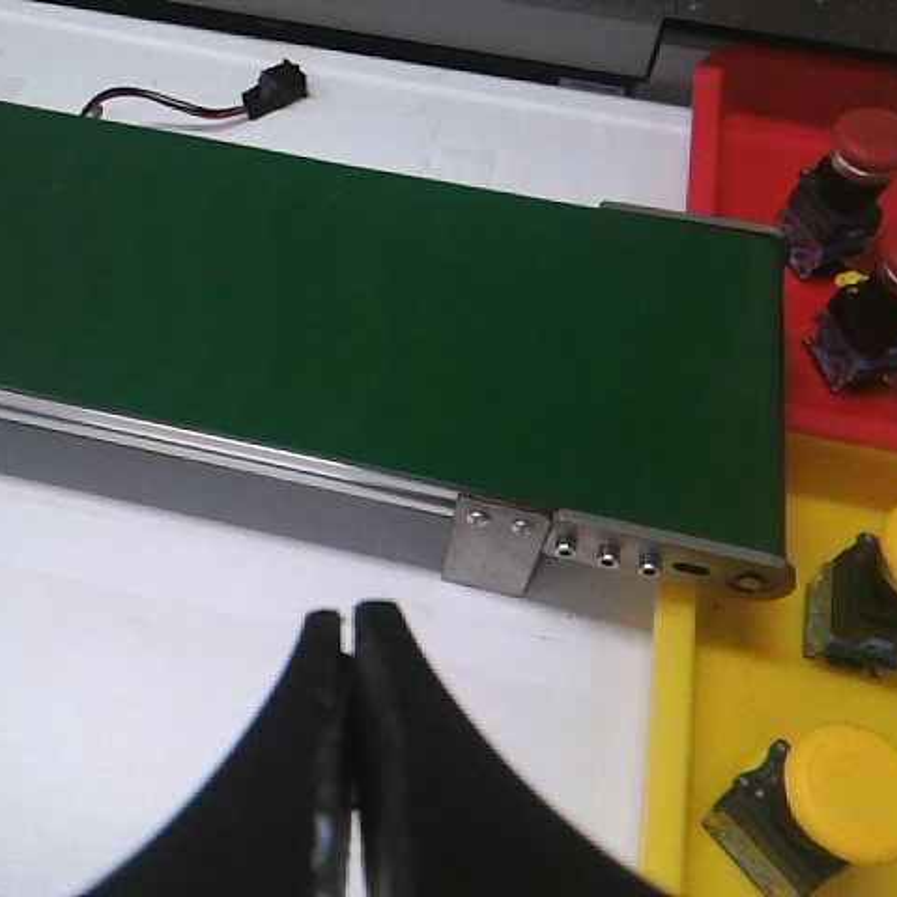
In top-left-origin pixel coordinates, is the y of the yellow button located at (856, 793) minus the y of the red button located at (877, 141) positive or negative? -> Positive
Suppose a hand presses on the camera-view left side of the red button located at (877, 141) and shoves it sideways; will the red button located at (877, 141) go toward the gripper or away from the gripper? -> Away from the gripper
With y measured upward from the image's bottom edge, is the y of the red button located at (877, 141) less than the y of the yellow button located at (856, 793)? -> No
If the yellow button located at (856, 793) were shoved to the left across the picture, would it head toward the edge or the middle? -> The middle
